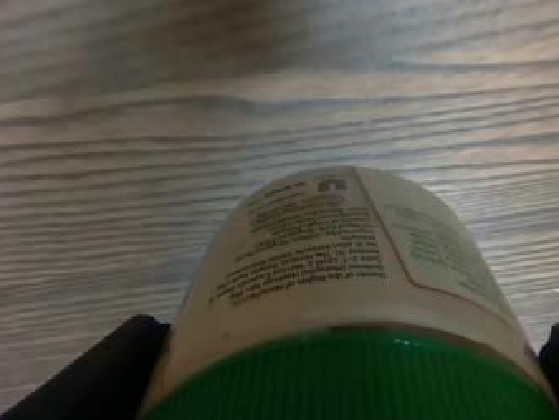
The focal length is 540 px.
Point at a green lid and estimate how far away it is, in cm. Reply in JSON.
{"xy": [346, 392], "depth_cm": 6.2}
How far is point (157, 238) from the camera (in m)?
0.216
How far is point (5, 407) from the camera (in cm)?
23.9
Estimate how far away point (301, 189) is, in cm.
10.6
